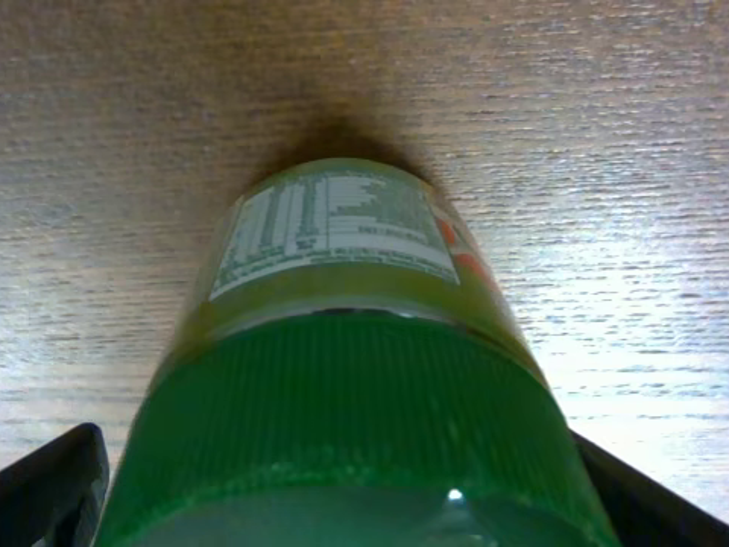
To aim at the green-lidded jar at 348,423, must I shift up or down in what my camera sees? up
By how much, and which way, is the green-lidded jar at 348,423 off to the side of the gripper? (in cm) right 0.4 cm
